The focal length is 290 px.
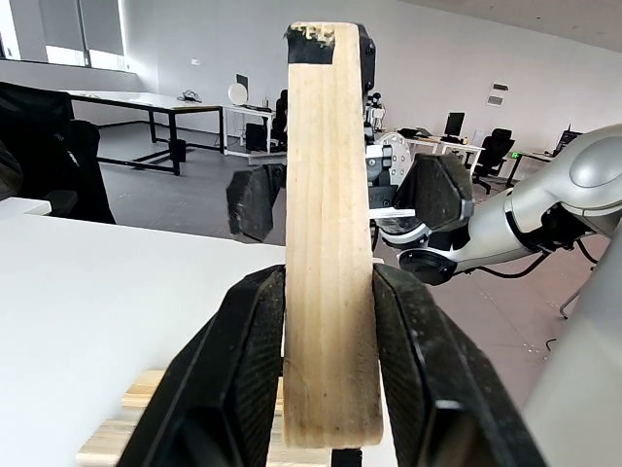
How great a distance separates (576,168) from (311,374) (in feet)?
0.98

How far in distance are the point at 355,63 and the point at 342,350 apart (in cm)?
11.2

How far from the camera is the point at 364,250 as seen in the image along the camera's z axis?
0.10 meters

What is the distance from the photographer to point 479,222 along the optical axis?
0.32 meters

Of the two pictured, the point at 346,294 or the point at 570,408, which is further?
the point at 570,408

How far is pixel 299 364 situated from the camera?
87 millimetres

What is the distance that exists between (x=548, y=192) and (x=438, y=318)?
286 mm

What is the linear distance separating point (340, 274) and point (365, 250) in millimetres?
12

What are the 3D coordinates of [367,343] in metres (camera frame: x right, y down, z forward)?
(0.015, 0.028, 0.088)

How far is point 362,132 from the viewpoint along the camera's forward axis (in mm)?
112

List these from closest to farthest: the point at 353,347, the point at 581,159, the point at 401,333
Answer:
the point at 401,333
the point at 353,347
the point at 581,159

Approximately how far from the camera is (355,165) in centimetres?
10.7

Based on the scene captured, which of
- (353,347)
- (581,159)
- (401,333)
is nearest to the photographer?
(401,333)

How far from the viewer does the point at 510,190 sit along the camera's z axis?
1.021ft

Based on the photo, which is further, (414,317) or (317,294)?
(317,294)

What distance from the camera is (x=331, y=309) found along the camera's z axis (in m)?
0.09

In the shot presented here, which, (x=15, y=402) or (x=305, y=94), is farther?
(x=15, y=402)

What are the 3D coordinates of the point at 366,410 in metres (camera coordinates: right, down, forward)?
(0.014, 0.045, 0.084)

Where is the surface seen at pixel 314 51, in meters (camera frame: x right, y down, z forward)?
(-0.002, -0.083, 0.123)

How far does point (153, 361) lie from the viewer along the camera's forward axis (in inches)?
13.59

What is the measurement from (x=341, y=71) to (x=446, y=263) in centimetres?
26.0

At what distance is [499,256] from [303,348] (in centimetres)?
30.1

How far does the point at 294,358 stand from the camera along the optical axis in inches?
3.46
